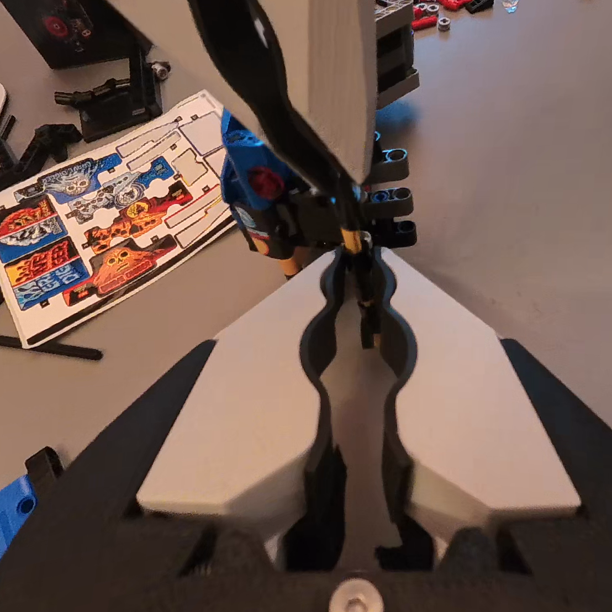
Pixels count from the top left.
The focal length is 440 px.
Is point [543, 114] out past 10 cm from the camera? Yes.
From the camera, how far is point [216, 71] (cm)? Looks like 9.3 cm.
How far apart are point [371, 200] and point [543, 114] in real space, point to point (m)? Best guess: 0.138 m.
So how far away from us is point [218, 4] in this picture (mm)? Looks like 90 mm.
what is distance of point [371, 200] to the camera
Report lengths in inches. Point [371, 200] sits about 5.8 in away.
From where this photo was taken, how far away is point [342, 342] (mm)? The camera is 184 mm from point [342, 342].
